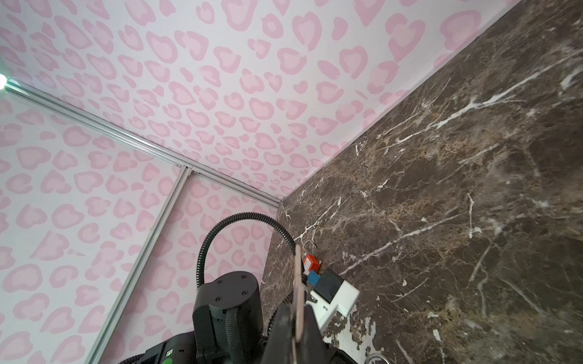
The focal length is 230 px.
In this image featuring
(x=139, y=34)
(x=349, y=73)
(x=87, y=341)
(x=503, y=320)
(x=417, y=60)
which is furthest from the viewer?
(x=87, y=341)

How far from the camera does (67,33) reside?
0.582 metres

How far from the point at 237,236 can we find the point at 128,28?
2.194 feet

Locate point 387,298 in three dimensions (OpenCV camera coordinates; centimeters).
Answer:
(14.4, 16.3, 33.0)

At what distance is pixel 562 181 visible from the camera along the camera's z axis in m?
0.213

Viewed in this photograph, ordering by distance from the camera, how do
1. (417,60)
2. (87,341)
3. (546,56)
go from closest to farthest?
1. (546,56)
2. (417,60)
3. (87,341)

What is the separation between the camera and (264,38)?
1.601 ft

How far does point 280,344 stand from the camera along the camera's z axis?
0.069 m

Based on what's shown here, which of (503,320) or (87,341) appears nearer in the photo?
(503,320)

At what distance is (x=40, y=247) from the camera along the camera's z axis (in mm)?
634

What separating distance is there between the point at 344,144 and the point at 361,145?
0.287 feet

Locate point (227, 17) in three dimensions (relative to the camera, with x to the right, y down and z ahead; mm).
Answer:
(-130, -313, 474)

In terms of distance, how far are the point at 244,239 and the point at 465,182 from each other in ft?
2.537

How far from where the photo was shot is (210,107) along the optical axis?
67.3cm

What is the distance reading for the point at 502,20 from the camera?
0.341m

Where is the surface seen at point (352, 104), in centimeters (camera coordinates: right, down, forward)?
(15.1, -17.8, 56.0)

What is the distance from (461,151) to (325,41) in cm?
31.9

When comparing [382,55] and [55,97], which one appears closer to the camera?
[382,55]

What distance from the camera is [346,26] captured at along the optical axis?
43.4cm

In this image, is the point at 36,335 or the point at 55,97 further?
the point at 55,97

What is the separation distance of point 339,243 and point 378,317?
0.554ft

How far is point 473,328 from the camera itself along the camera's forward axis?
0.750ft

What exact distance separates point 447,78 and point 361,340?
43.2 centimetres
